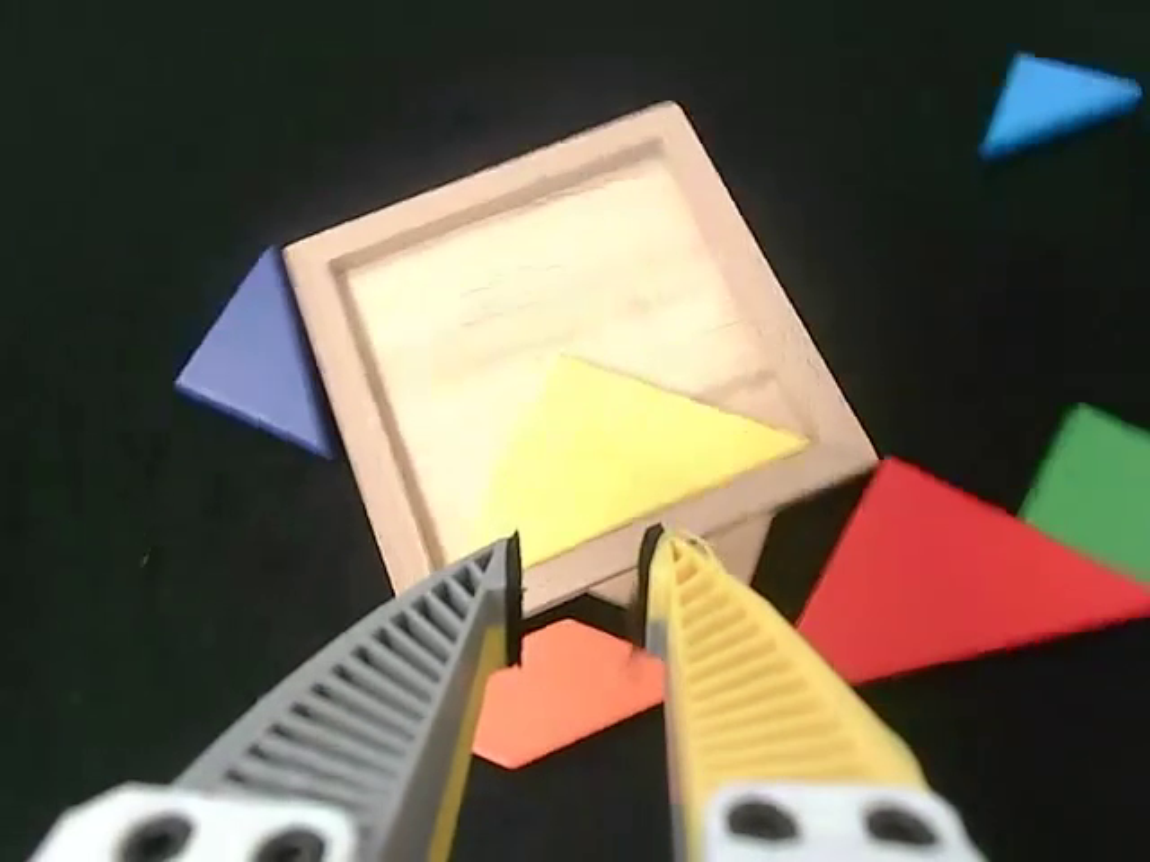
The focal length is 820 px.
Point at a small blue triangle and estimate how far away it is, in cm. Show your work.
Location: (1059, 94)
Edges: (1039, 58), (1064, 133)
Size in pixels = √((1064 - 1039)² + (133 - 58)²) = 79 px
Physical size ≈ 2.3 cm
Depth = focal length × physical size / size in pixels = 820 × 2.3 / 79 = 23.9 cm
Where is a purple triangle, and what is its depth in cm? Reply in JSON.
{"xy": [257, 356], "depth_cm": 22.0}
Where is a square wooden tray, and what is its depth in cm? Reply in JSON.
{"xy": [504, 200], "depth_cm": 23.7}
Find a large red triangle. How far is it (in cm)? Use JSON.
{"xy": [951, 577], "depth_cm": 19.0}
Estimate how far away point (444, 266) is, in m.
0.234
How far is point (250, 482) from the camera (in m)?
0.215
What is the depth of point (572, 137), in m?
0.245
